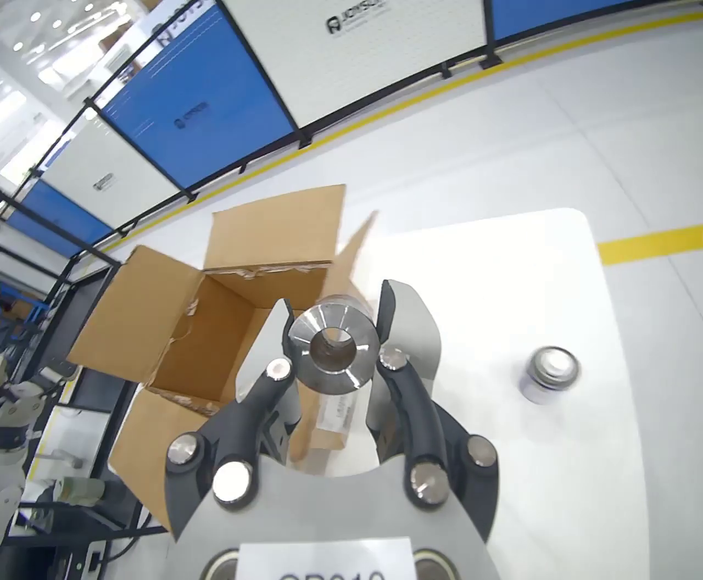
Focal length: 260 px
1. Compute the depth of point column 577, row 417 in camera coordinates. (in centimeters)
Approximately 28.9 centimeters.
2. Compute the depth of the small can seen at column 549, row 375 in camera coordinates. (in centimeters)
Approximately 24.3 centimeters.
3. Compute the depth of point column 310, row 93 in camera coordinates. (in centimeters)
Approximately 200.3 centimeters.
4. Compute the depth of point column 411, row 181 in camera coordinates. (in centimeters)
Approximately 151.2 centimeters.
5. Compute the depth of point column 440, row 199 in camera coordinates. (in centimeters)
Approximately 134.7 centimeters.
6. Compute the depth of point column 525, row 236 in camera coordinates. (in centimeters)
Approximately 41.9 centimeters.
